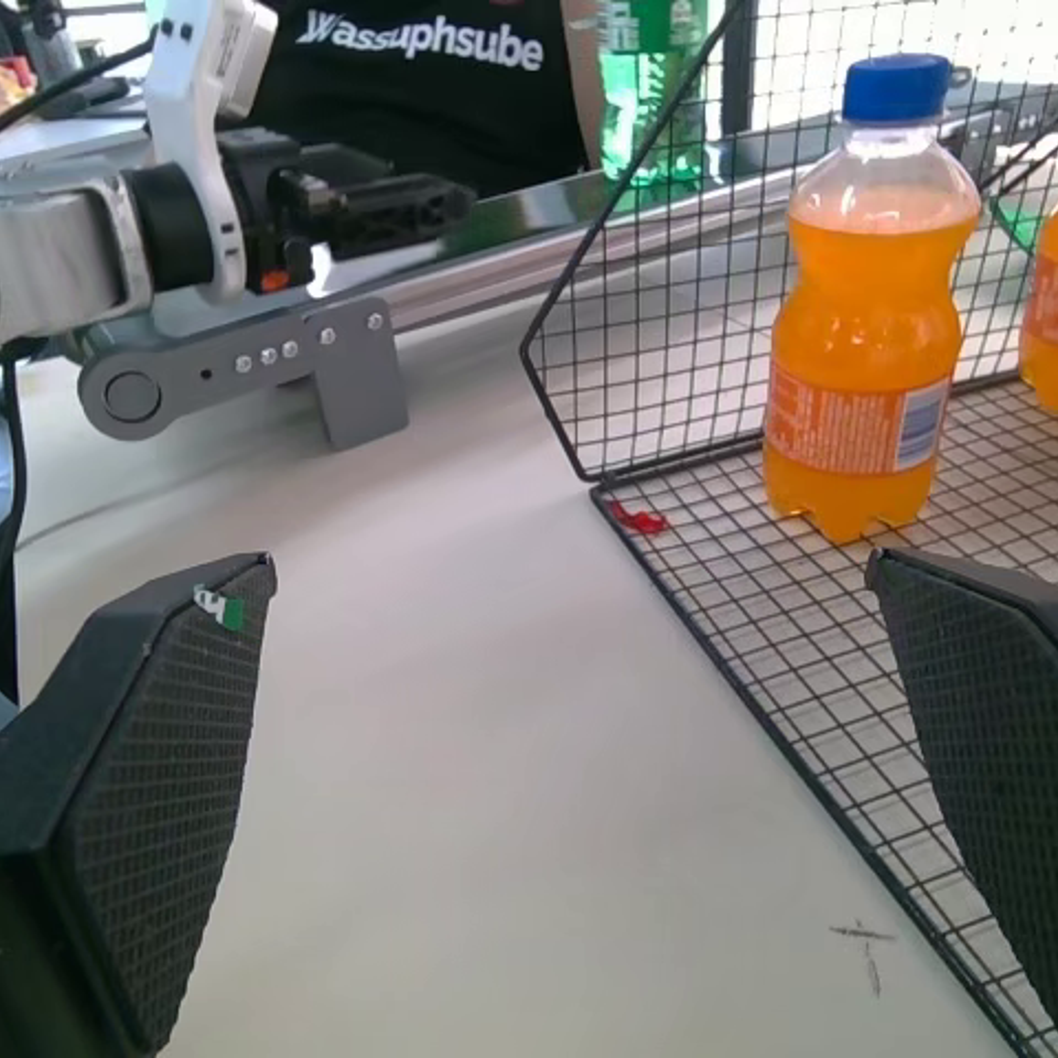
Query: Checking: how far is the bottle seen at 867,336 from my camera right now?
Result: ~27.7 centimetres
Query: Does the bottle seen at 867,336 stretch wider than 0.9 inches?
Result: Yes
